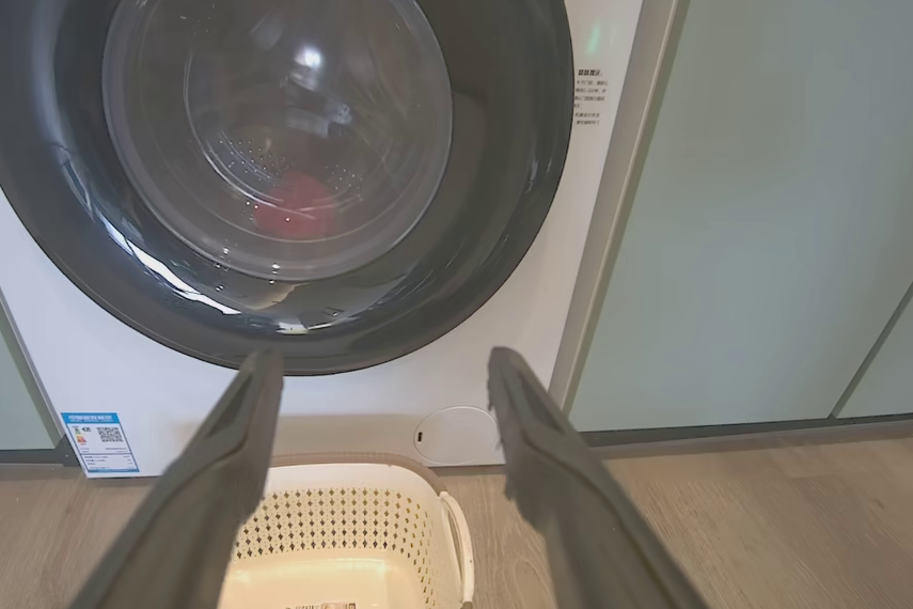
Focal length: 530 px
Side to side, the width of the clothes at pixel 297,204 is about 6.6 cm.
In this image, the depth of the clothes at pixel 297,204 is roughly 51.0 cm.
